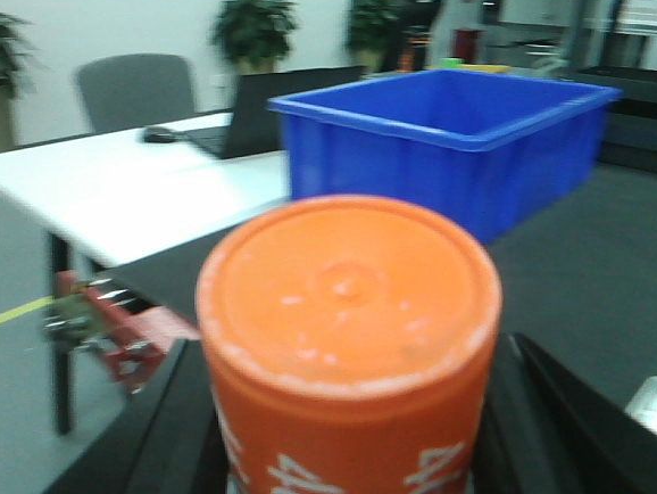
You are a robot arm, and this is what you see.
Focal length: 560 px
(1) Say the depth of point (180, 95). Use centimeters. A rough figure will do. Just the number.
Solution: 193
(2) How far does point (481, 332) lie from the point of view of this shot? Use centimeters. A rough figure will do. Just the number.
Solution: 8
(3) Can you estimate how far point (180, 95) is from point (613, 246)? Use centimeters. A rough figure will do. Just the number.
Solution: 156
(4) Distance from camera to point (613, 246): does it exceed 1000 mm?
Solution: nope
